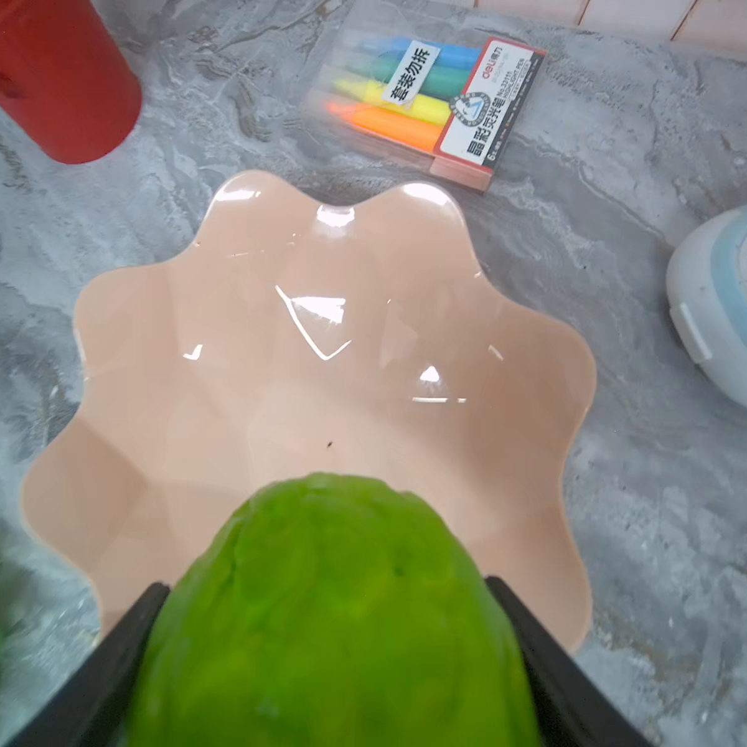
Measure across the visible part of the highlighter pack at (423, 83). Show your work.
True size ≈ 13.3 cm
Opposite edges: (334, 45), (513, 123)
Size in the image = √((513 - 334)² + (123 - 45)²) = 195 px
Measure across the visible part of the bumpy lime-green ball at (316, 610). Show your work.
True size ≈ 5.6 cm
Opposite edges: (162, 610), (502, 610)
Size in the image = 502 - 162 = 340 px
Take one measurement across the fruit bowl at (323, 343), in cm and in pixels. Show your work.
True size ≈ 23.3 cm
Opposite edges: (82, 397), (582, 418)
Size in the image = √((582 - 82)² + (418 - 397)²) = 500 px
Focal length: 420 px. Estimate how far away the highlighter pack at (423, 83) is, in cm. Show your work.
Distance from the camera = focal length · true size / size in the image = 420 · 13.3 / 195 = 28.6 cm
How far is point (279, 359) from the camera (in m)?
0.251
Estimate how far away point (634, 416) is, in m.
0.227
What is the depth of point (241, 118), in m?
0.309
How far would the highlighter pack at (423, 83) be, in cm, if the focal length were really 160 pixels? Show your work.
Distance from the camera = focal length · true size / size in the image = 160 · 13.3 / 195 = 10.9 cm
